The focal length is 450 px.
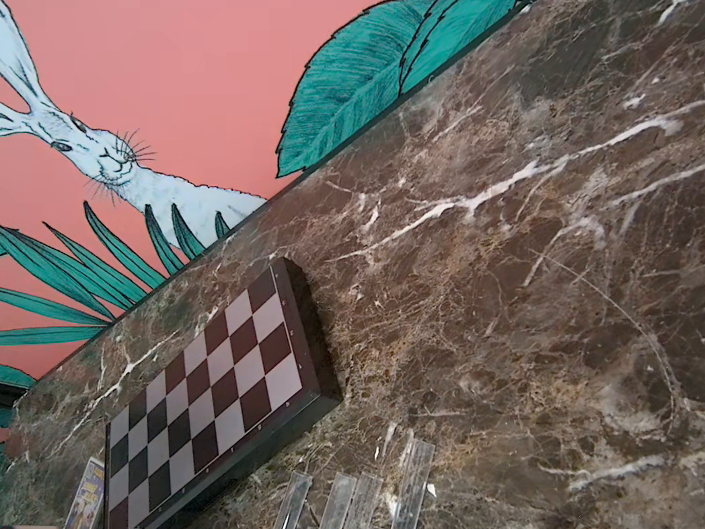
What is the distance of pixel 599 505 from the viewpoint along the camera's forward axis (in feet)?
0.693

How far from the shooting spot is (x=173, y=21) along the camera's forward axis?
1.407 feet

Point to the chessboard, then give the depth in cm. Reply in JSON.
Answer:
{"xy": [214, 390], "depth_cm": 40.7}

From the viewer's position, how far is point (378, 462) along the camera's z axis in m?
0.304

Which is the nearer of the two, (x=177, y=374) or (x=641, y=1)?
(x=641, y=1)

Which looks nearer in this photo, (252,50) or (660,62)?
(660,62)

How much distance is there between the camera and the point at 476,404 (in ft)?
0.905

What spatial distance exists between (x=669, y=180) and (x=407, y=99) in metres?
0.250

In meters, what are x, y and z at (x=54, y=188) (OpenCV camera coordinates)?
(-0.325, -0.074, 0.541)

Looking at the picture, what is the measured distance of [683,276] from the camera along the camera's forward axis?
23.2 centimetres

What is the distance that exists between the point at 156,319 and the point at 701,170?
574 mm

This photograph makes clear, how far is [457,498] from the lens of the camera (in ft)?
0.848

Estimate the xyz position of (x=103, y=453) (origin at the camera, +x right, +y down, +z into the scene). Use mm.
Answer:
(-293, 212, 544)

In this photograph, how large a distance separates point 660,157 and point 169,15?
40.0 cm

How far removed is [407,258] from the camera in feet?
1.193

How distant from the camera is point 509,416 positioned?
0.259m

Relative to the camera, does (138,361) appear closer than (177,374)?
No

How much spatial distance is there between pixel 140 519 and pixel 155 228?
1.058ft
